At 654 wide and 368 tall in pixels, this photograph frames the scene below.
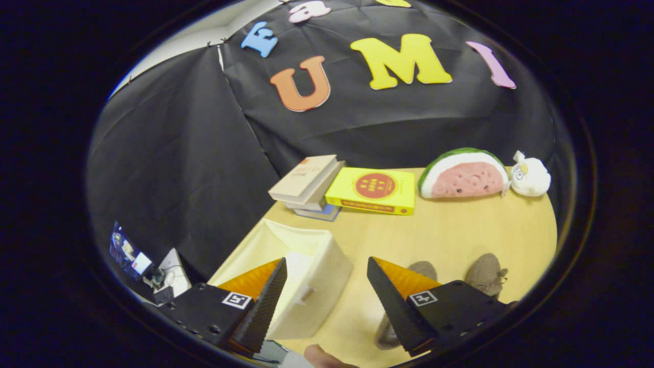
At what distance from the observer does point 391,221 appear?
0.428 meters

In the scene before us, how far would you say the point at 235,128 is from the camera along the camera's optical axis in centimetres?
87.9

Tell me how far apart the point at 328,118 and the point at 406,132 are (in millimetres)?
374

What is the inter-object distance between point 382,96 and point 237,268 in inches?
32.69

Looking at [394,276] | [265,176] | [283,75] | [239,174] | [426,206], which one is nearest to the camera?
[394,276]

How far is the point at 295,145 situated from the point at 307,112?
0.237m

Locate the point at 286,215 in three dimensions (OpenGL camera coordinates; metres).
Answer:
(-0.173, -0.126, -0.604)

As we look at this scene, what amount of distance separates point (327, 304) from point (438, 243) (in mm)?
294

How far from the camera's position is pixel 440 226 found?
1.146 ft

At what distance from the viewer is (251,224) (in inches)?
40.98

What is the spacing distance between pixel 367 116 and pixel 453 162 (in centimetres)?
45.0

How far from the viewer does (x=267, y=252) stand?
1.173 ft

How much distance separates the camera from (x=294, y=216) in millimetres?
581

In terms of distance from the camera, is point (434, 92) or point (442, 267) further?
point (434, 92)

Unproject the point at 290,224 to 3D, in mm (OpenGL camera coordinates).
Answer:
(-142, -152, -549)

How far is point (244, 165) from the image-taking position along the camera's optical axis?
965mm

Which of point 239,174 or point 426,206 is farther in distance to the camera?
point 239,174

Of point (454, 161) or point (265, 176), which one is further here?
point (265, 176)

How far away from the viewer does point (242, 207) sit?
985 millimetres

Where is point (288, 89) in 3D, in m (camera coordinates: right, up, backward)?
(-0.231, 0.601, -0.715)

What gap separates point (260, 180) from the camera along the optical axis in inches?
41.92

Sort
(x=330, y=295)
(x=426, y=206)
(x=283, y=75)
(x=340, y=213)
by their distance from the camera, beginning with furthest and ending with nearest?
(x=283, y=75)
(x=340, y=213)
(x=426, y=206)
(x=330, y=295)

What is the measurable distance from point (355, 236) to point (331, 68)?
798mm
